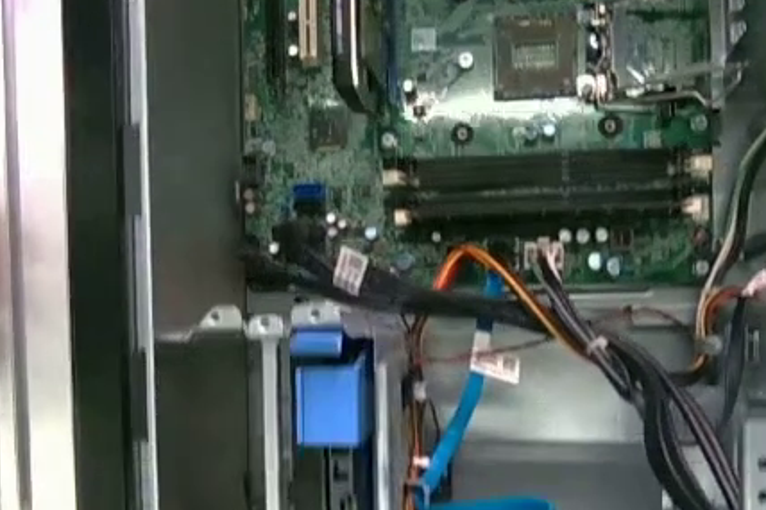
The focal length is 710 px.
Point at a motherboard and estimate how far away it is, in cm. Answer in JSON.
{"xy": [475, 68], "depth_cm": 37.1}
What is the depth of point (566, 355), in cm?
38.6
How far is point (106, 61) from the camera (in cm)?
23.6
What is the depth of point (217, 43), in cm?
35.2
